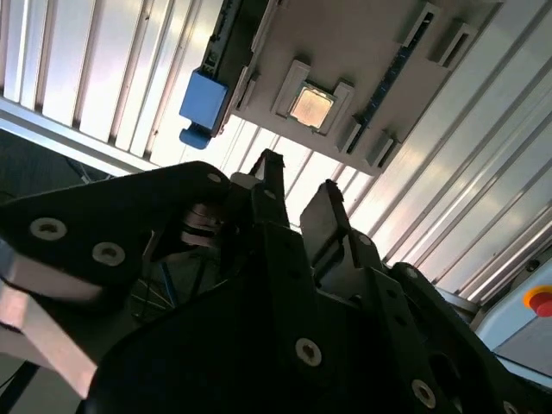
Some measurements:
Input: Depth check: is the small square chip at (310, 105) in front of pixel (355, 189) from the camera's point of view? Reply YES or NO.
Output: YES.
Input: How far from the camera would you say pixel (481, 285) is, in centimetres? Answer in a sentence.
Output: Pixel (481, 285) is at a depth of 45.7 cm.
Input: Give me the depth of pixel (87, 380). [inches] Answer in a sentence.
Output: Pixel (87, 380) sits 2.5 in from the camera.
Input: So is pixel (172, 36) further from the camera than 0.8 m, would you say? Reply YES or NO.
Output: NO.
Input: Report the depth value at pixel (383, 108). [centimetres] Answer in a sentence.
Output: The range from the camera to pixel (383, 108) is 33.8 cm.
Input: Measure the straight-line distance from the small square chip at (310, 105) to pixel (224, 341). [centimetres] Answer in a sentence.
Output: The small square chip at (310, 105) and pixel (224, 341) are 28.9 cm apart.
